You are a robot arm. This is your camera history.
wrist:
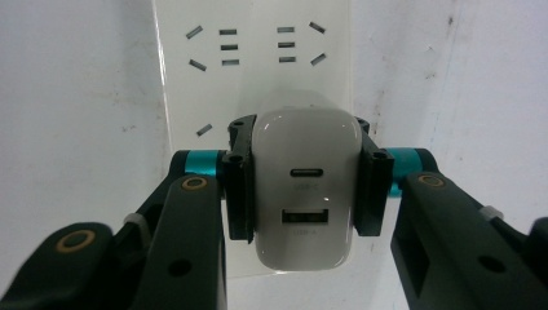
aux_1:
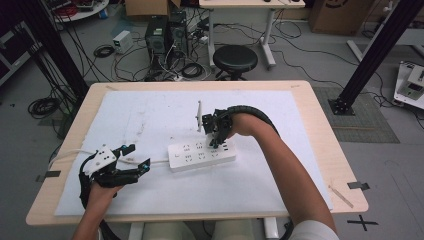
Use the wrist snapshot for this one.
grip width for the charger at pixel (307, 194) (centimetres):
3.1
